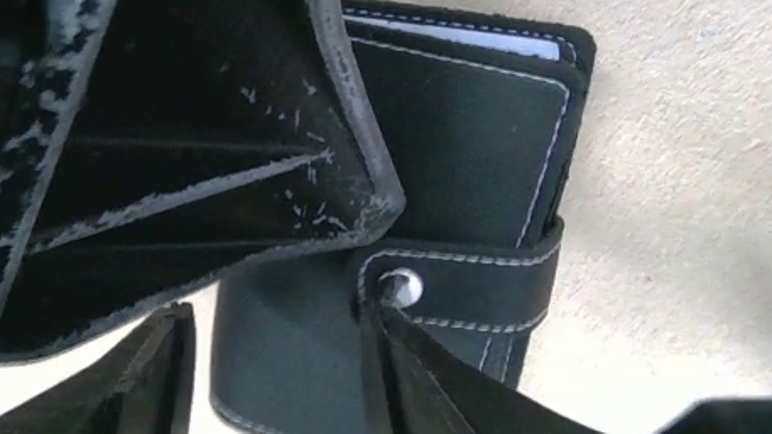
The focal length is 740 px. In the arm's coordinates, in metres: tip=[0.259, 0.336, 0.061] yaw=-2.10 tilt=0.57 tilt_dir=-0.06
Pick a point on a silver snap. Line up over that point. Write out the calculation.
Silver snap: at (402, 282)
Where the gripper would land: (301, 300)
Gap right in the image ≈ 0.022 m
Gap up in the image ≈ 0.007 m
Image right, in the arm's axes = (cos(yaw), sin(yaw)) = (cos(-2.10), sin(-2.10)) = (-0.505, -0.863)
Image up, in the arm's axes = (-sin(yaw), cos(yaw)) = (0.863, -0.505)
Move = gap right · image right + gap up · image up = 0.022 · (-0.505, -0.863) + 0.007 · (0.863, -0.505) = (-0.005, -0.023) m
Goal = tip + move = (0.259, 0.336) + (-0.005, -0.023) = (0.254, 0.313) m
Length of the move = √((-0.005)² + (-0.023)²) = 0.024 m
Lined up before the move (within 0.02 m)? 0.024 ≥ 0.02, so no
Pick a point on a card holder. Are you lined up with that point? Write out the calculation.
Card holder: at (477, 76)
Where the gripper would land: (301, 300)
Gap right in the image ≈ 0.035 m
Gap up in the image ≈ 0.051 m
Image right, in the arm's axes = (cos(yaw), sin(yaw)) = (cos(-2.10), sin(-2.10)) = (-0.505, -0.863)
Image up, in the arm's axes = (-sin(yaw), cos(yaw)) = (0.863, -0.505)
Move = gap right · image right + gap up · image up = 0.035 · (-0.505, -0.863) + 0.051 · (0.863, -0.505) = (0.026, -0.056) m
Goal = tip + move = (0.259, 0.336) + (0.026, -0.056) = (0.285, 0.280) m
Length of the move = √(0.026² + (-0.056)²) = 0.062 m
Lined up (within 0.02 m)? 0.062 ≥ 0.02, so no
